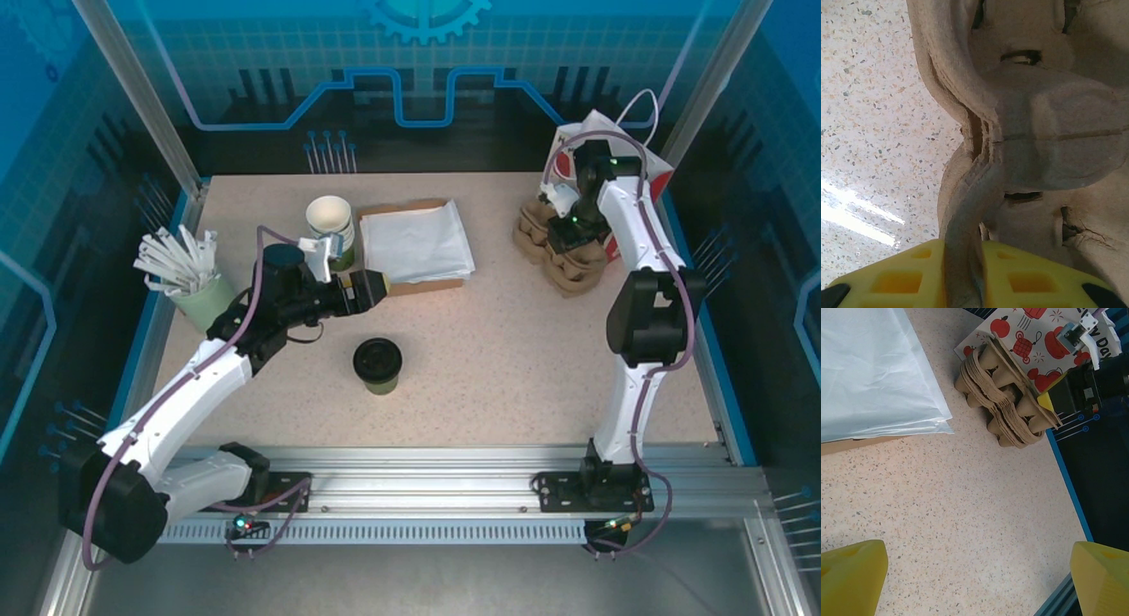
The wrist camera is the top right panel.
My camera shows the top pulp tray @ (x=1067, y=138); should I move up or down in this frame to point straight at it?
up
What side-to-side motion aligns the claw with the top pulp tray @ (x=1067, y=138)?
right 1.3 inches
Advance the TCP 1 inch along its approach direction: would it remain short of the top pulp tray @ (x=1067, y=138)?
nope
